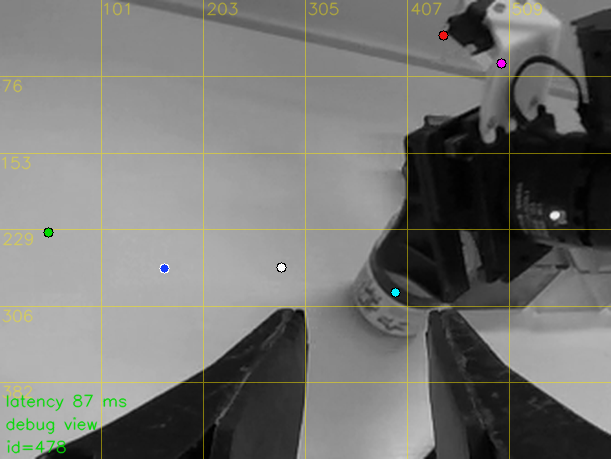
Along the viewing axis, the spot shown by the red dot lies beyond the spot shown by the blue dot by 285 millimeters.
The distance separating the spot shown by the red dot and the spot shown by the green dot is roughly 488 millimeters.
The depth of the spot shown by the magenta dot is 354 millimeters.
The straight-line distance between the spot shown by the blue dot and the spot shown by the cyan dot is 161 millimeters.
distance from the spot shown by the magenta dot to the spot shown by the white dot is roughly 244 millimeters
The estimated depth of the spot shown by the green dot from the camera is 502 millimeters.
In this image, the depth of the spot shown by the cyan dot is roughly 472 millimeters.
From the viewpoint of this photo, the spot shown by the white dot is 538 millimeters away.
